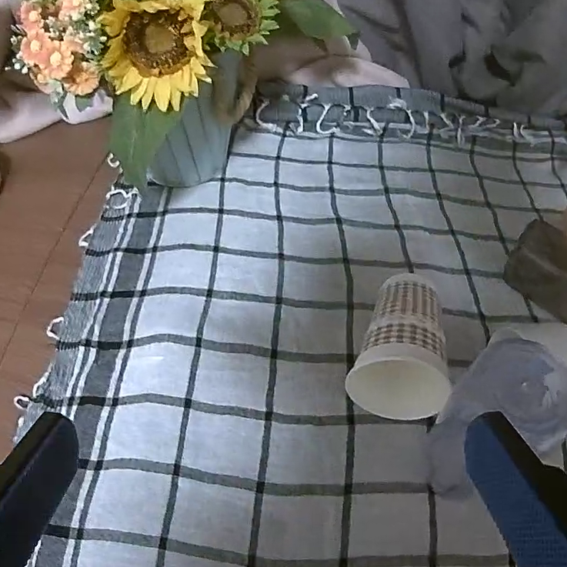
Prompt: Which is safer from a crop that removes the top part of the photo, the plaid paper cup near x=401, y=348 or the sunflower vase near x=192, y=137?
Response: The plaid paper cup

Prompt: If the plaid paper cup near x=401, y=348 and the sunflower vase near x=192, y=137 traded places, would the plaid paper cup near x=401, y=348 end up to the left or right of the sunflower vase near x=192, y=137?
Response: Left

Prompt: For a viewer looking at a mirror reflection of this photo, which item sits on the right-hand side, the sunflower vase near x=192, y=137 or the plaid paper cup near x=401, y=348?
Response: The sunflower vase

Prompt: In the OpenGL convention, where the camera looks down the negative z axis, which object has the more negative z value, the sunflower vase near x=192, y=137 or the plaid paper cup near x=401, y=348?
Response: The sunflower vase

